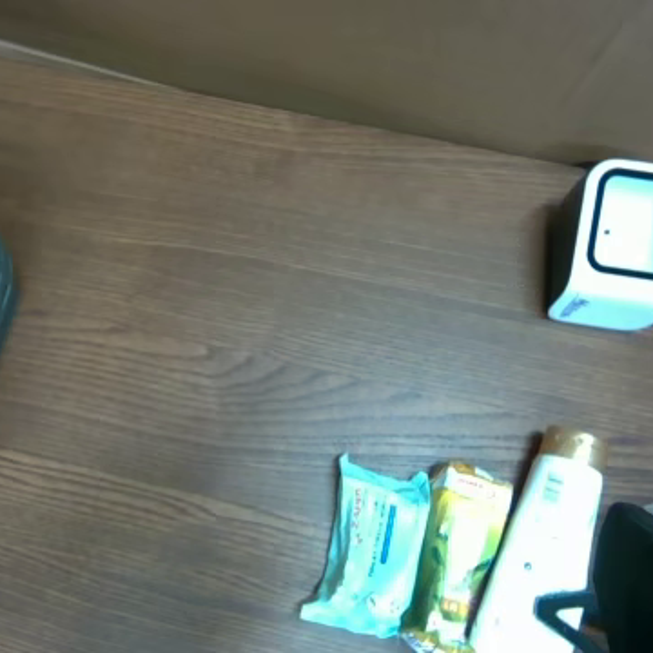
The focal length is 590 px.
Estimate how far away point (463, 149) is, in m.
0.578
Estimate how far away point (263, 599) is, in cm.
45.5
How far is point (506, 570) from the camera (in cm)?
44.1
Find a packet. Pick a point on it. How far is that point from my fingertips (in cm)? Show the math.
Where the fingertips would meet: at (270, 537), depth ≈ 9.5 cm
Packet: at (360, 604), depth ≈ 43.0 cm
Forward = object depth - fingertip depth = 43.0 - 9.5 = 33.5 cm
Right of the fingertips ≈ 6.2 cm
Down from the fingertips ≈ 16.8 cm
Straight-line distance = sqrt(forward^2 + right^2 + down^2) = sqrt(33.5^2 + 6.2^2 + 16.8^2) = 38.0 cm
